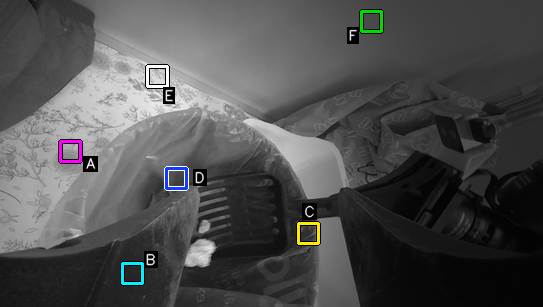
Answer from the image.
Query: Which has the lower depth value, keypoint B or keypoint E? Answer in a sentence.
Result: The nearer one is keypoint B.
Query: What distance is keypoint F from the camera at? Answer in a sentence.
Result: I'd say 52.9 centimetres.
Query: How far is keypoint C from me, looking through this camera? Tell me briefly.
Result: 30.6 centimetres or so.
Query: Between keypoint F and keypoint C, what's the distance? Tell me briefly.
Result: Straight line: 44.0 centimetres.
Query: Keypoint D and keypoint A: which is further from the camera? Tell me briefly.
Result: Keypoint A.
